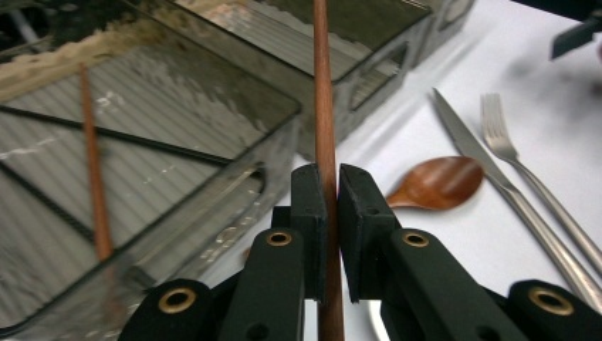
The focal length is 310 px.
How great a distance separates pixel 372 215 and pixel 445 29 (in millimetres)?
344

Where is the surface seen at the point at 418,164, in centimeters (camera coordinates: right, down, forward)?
(9.7, -0.5, 25.4)

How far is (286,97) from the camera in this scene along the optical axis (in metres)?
0.175

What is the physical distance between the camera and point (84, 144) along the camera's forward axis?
240mm

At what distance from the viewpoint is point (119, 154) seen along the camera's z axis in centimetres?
23.7

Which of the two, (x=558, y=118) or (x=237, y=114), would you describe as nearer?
(x=237, y=114)

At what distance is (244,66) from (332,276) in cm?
17.7

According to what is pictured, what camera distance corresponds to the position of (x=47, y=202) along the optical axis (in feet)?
0.678

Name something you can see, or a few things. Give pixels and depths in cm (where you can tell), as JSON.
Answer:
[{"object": "chopstick", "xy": [323, 91]}, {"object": "matching stick", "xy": [91, 176], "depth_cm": 21.8}]

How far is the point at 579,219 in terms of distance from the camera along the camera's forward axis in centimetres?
23.2

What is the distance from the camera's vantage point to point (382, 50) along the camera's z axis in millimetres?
217

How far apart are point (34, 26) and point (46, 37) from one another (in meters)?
0.011

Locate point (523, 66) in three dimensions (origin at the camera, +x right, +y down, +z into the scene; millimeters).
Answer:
(262, -123, 360)

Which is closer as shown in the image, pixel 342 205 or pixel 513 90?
pixel 342 205

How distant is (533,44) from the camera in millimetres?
393

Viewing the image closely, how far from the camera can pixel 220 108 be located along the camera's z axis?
23.4 cm

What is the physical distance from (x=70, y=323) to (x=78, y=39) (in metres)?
0.283
